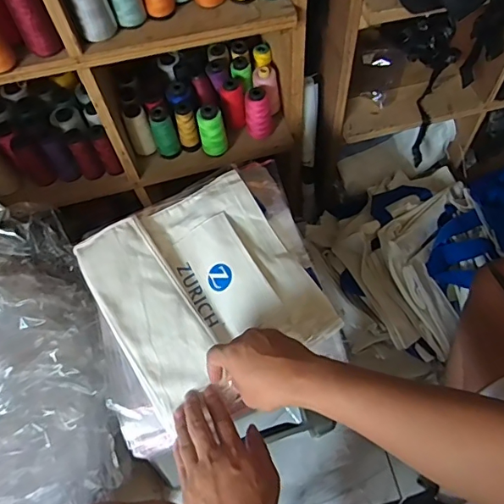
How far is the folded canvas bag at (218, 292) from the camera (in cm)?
64.2
